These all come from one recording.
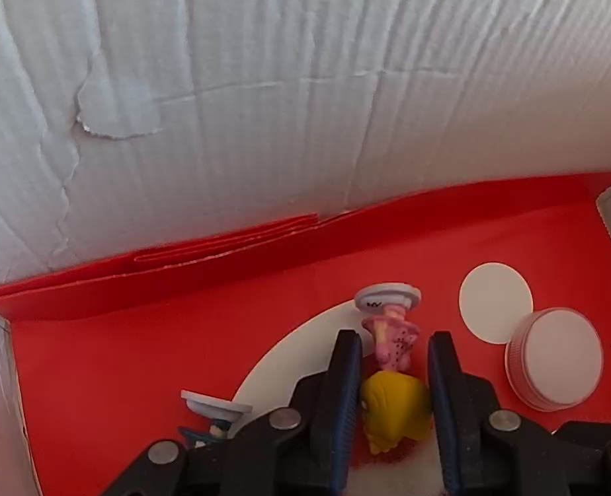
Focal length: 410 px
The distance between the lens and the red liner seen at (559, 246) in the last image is 5.7 inches.
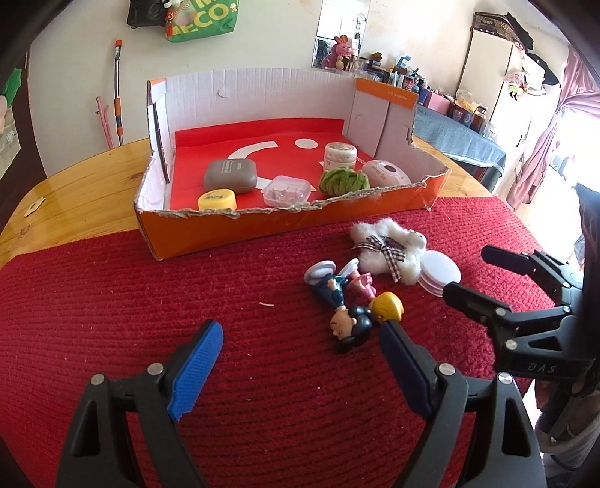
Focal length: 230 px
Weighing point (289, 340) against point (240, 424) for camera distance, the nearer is point (240, 424).
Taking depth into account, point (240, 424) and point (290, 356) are 1.8 inches apart.
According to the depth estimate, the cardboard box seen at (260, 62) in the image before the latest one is 2.8 inches from the camera.
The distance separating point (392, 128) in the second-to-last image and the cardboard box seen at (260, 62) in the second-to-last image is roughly 1.5 inches.
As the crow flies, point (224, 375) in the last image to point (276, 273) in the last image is 2.8 inches.
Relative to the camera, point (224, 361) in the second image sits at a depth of 4.2 inches.
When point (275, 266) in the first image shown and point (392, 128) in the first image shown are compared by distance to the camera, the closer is point (392, 128) in the first image shown.
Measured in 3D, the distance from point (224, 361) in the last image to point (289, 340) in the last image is 1.5 inches.
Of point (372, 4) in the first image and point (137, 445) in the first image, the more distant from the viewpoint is point (137, 445) in the first image.
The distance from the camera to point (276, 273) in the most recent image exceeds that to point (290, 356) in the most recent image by 1.3 inches.
